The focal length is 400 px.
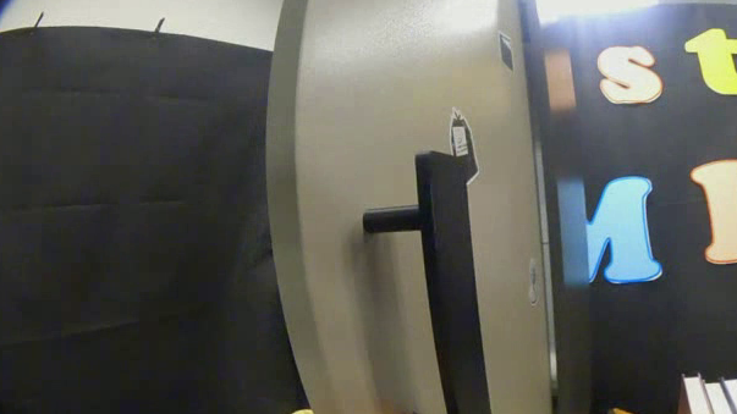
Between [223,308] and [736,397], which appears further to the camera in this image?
[223,308]

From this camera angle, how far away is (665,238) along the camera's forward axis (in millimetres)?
847

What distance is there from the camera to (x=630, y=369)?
33.37 inches

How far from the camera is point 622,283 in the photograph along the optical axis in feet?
2.951

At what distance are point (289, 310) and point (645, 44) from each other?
1.339 m

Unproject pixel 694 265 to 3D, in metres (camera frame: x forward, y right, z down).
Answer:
(0.786, 0.843, 0.166)

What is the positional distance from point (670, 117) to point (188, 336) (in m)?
1.639

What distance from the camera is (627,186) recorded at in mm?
929

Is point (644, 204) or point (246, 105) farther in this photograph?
point (246, 105)

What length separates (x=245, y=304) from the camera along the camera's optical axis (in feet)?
4.158

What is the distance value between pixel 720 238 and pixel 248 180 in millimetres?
1492

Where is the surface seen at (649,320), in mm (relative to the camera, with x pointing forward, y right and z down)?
(838, 736, 351)

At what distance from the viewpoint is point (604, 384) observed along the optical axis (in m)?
0.885

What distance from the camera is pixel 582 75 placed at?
1.050 metres

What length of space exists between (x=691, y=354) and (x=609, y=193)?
0.589 metres

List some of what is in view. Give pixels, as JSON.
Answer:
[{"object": "tall grey cabinet door", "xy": [395, 196]}]

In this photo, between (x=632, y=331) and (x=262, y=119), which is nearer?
(x=632, y=331)

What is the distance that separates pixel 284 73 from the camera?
13.7cm
